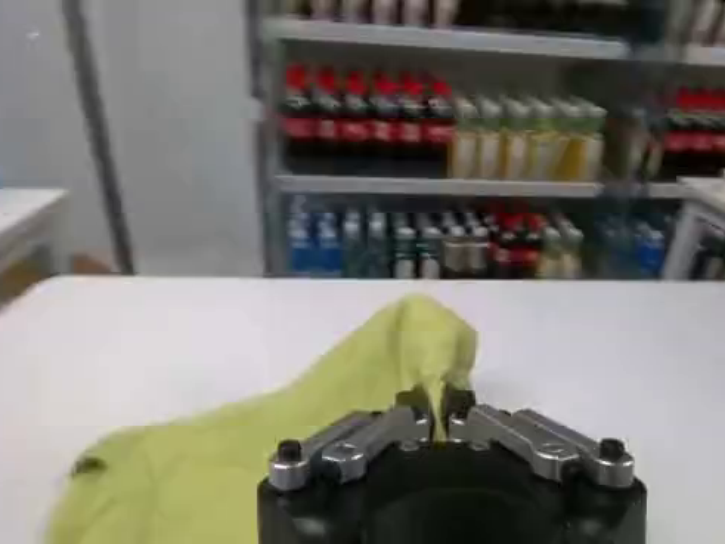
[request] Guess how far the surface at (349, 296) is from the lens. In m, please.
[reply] approx. 0.588 m
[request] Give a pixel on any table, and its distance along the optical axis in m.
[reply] (700, 371), 0.455 m
